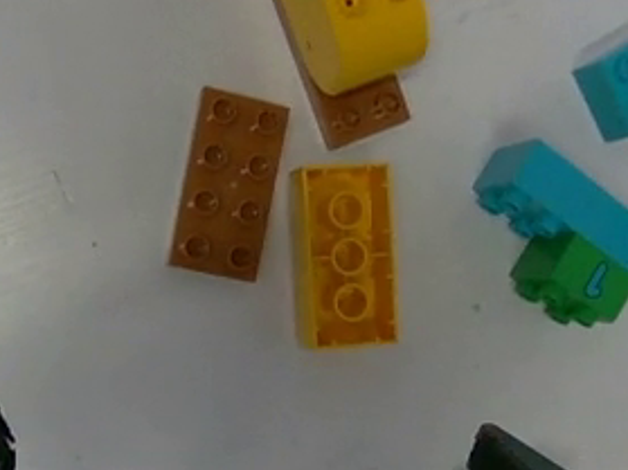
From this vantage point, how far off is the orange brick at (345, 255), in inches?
~12.6 inches
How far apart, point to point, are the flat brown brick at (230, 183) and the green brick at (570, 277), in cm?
~12.6 centimetres
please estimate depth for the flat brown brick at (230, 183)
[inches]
~12.2 inches
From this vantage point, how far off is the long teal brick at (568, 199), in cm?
~32.1 centimetres
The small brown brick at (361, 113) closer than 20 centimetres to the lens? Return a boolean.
false
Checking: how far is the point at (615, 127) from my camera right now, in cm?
~35.1 centimetres
